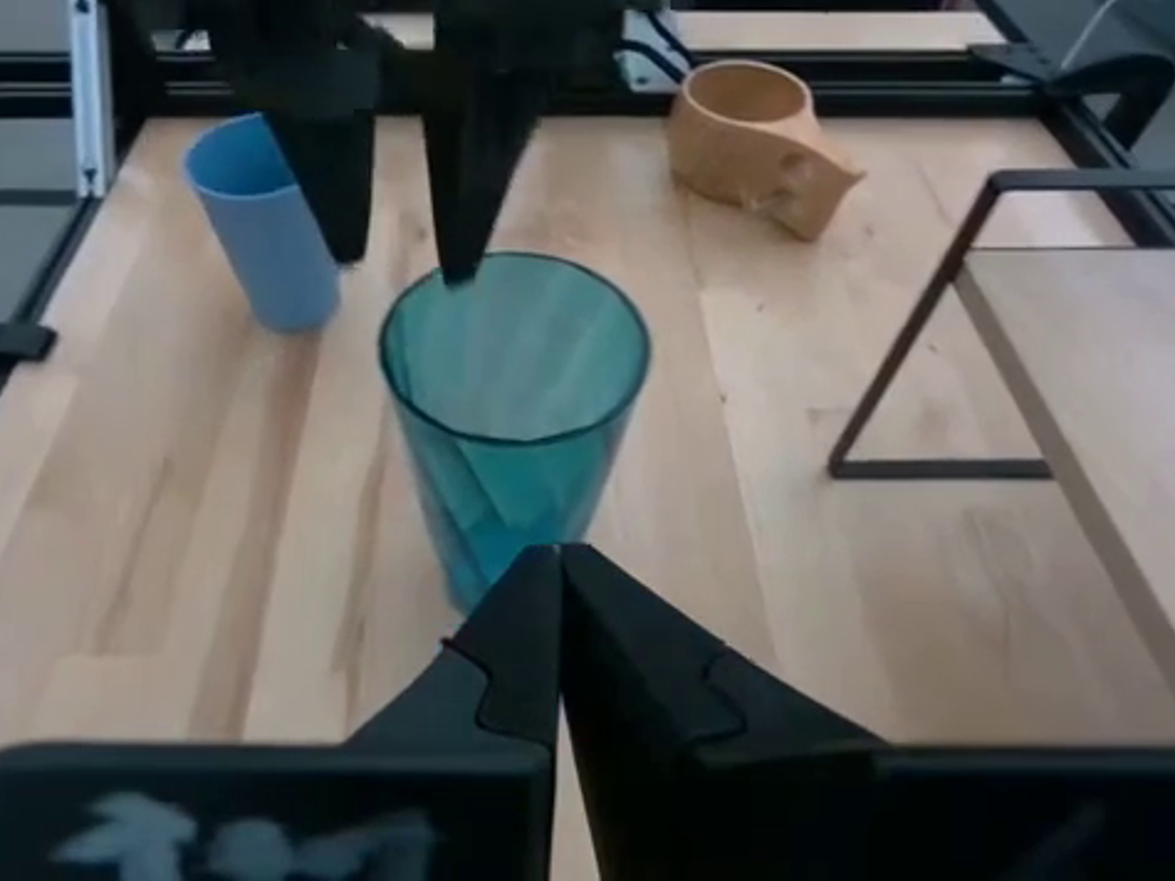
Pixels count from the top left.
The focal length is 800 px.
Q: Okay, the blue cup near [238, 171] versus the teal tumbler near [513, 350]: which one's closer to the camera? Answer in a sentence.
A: Pretty sure it's the teal tumbler.
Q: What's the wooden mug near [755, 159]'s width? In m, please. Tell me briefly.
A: About 0.131 m across.
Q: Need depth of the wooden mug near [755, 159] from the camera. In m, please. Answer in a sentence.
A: I'd estimate 0.525 m.
